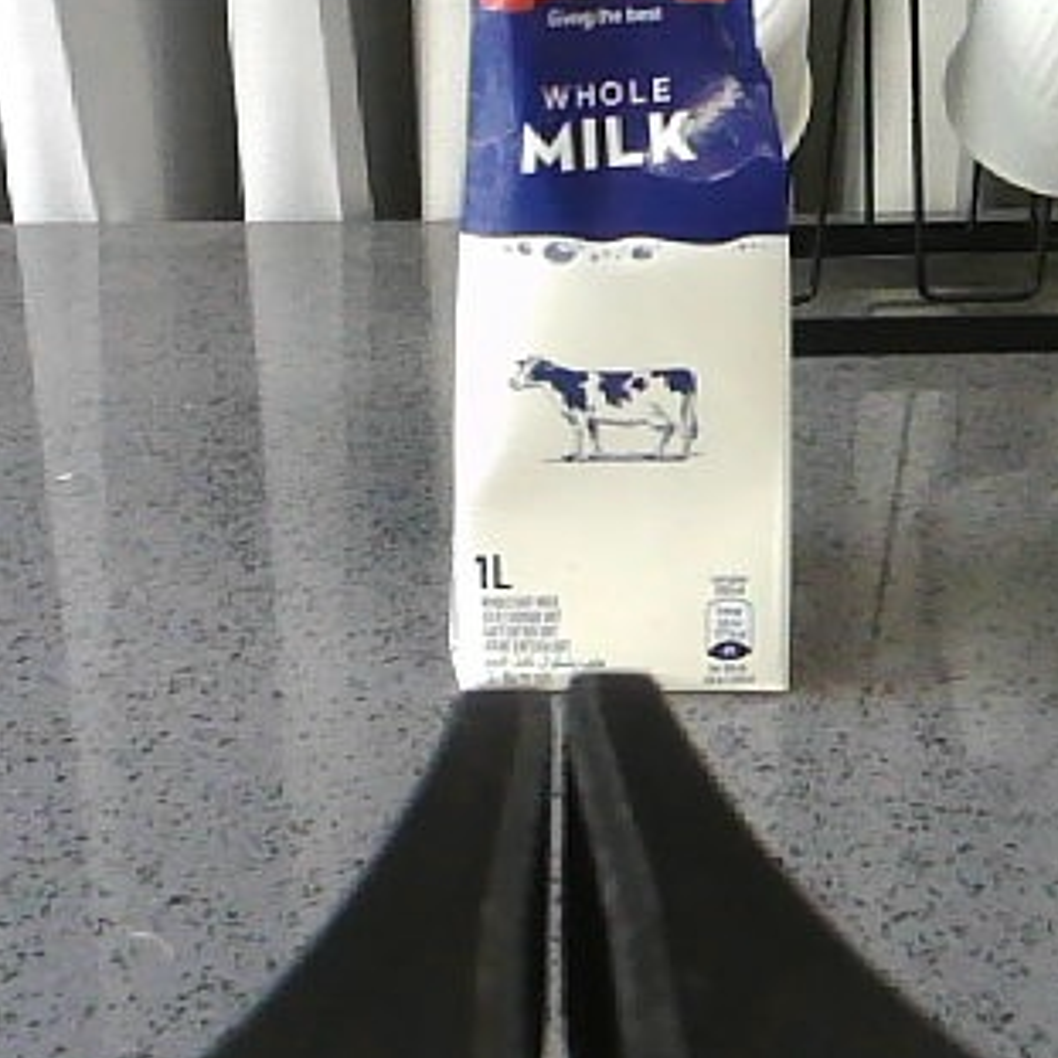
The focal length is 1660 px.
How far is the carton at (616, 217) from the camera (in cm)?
32.5
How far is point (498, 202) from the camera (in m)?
0.322
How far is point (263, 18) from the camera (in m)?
0.738
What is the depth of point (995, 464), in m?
0.490
